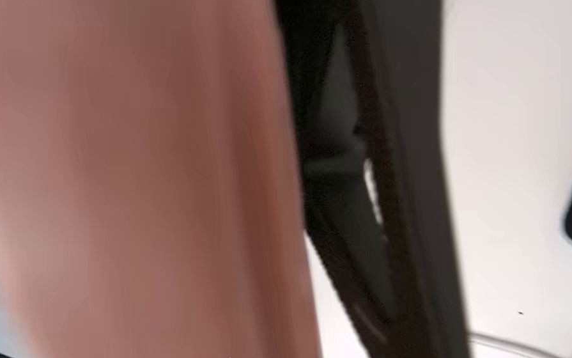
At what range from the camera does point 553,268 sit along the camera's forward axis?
0.235 m

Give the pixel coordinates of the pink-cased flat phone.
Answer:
(144, 242)

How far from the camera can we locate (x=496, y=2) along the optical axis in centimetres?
31.9

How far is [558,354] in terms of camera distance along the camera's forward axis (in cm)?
22.0

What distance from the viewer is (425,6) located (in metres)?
0.065

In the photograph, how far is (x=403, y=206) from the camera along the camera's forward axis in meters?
0.060

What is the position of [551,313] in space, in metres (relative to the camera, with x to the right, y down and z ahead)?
(0.150, 0.071, 0.229)

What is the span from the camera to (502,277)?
0.839 ft

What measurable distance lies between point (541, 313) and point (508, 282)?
0.025m

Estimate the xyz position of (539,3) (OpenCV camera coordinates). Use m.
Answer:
(0.174, -0.111, 0.293)

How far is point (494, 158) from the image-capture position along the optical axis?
28.3cm

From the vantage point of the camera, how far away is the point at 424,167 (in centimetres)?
6.0
